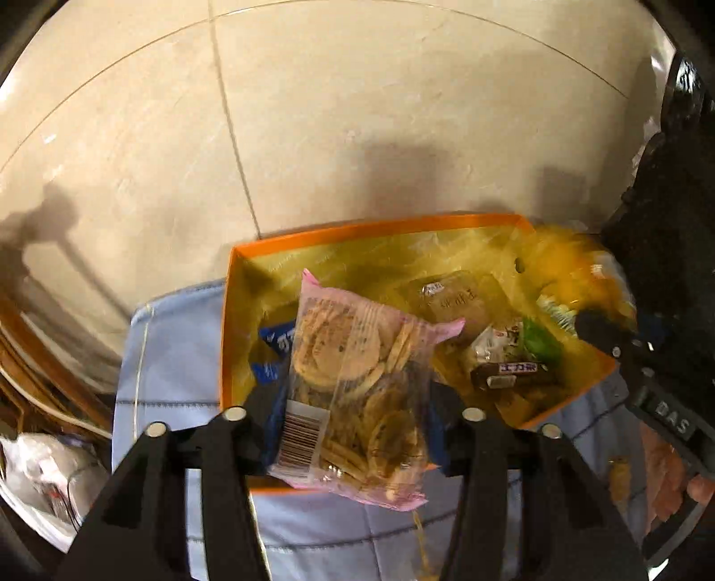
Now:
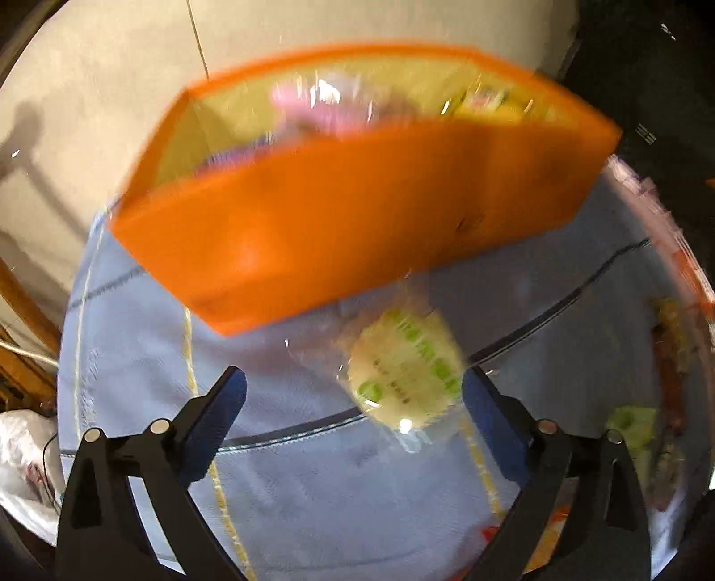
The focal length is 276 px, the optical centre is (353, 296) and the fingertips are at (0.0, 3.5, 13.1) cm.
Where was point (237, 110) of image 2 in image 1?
[283, 270]
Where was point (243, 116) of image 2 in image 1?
[288, 276]
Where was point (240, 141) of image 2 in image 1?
[284, 294]
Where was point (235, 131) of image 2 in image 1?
[281, 287]
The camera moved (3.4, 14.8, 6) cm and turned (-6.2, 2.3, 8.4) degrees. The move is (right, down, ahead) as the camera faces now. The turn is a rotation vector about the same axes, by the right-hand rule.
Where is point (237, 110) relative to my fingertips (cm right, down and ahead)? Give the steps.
Same point in image 1: (283, 270)
Lens distortion: too large to triangulate
Depth ≈ 21.7 cm
Right of the camera ≈ -11.9 cm
Down from the camera ≈ -19.2 cm
Offset = (right, down, depth) - fingertips = (-11.9, -19.2, 21.7) - (0.0, 3.5, 13.1) = (-11.9, -22.7, 8.6) cm
Between the fingers? no
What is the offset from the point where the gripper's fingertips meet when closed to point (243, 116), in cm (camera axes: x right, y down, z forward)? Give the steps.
Same point in image 1: (288, 276)
Lens distortion: too large to triangulate
Depth ≈ 22.5 cm
Right of the camera ≈ -11.5 cm
Down from the camera ≈ -18.7 cm
Offset = (right, down, depth) - fingertips = (-11.5, -18.7, 22.5) - (0.0, 3.5, 13.1) = (-11.5, -22.2, 9.4) cm
Between the fingers? no
